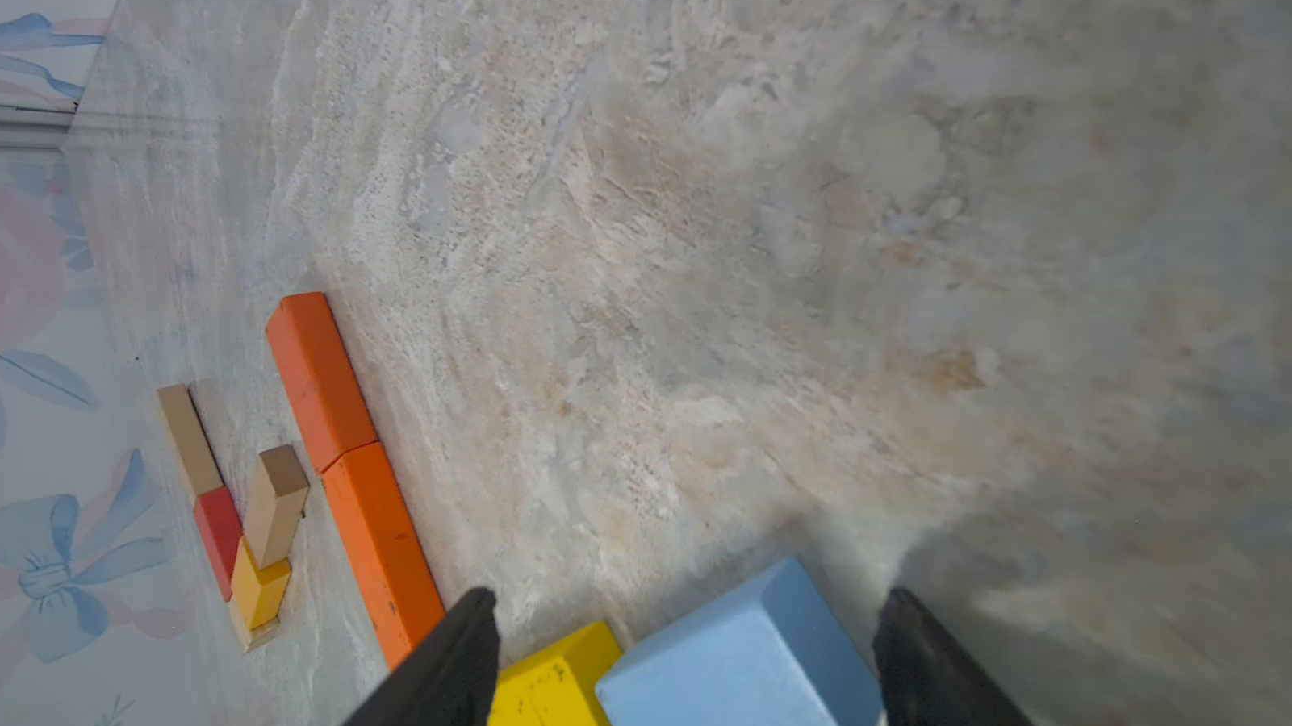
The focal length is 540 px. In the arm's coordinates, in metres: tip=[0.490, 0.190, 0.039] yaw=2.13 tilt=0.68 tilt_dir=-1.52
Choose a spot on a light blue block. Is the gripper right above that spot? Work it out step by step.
Light blue block: pixel (740, 682)
Where the gripper would land: (732, 582)
Gap right in the image ≈ 0.005 m
Gap up in the image ≈ -0.014 m
Image right, in the arm's axes = (cos(yaw), sin(yaw)) = (cos(2.13), sin(2.13)) = (-0.531, 0.848)
Image up, in the arm's axes = (-sin(yaw), cos(yaw)) = (-0.848, -0.531)
Move = gap right * image right + gap up * image up = 0.005 * (-0.531, 0.848) + (-0.014) * (-0.848, -0.531) = (0.009, 0.012) m
Goal = tip + move = (0.490, 0.190) + (0.009, 0.012) = (0.499, 0.202) m
Distance to move = sqrt(0.009^2 + 0.012^2) = 0.015 m
Lined up (within 0.02 m)? 0.015 < 0.02, so yes
